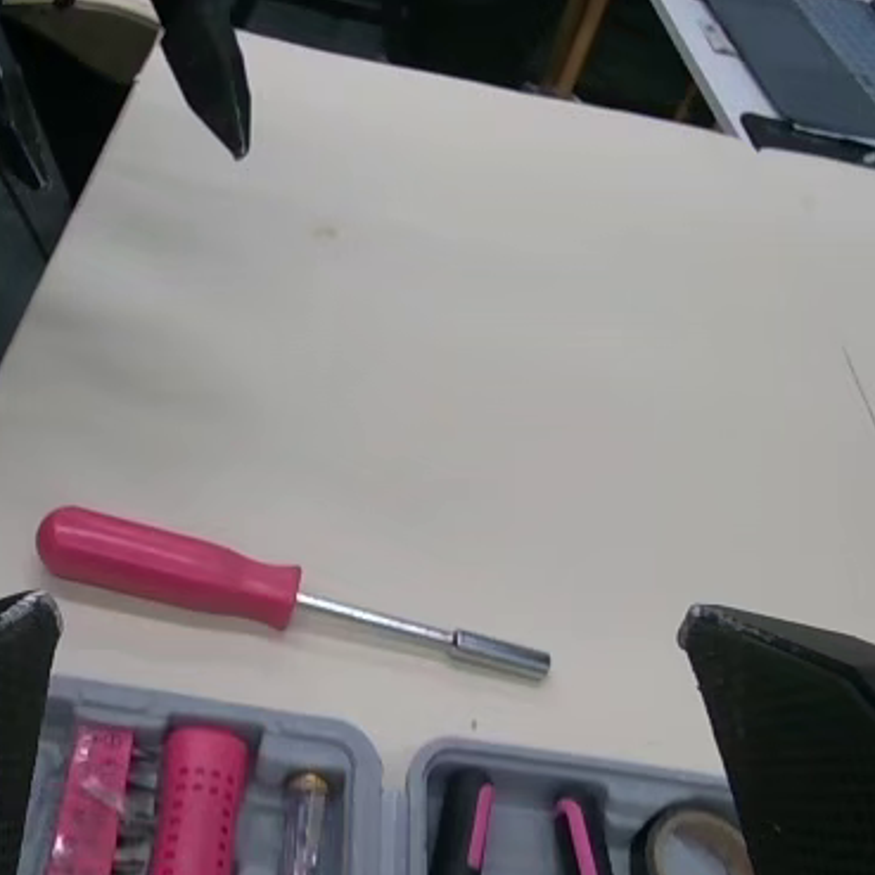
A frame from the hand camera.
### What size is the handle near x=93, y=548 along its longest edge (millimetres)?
Estimated 83 mm.

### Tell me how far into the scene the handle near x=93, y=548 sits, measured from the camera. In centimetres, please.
Close to 29.3 cm.

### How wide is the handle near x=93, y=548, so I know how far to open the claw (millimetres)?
That'd be about 22 mm.

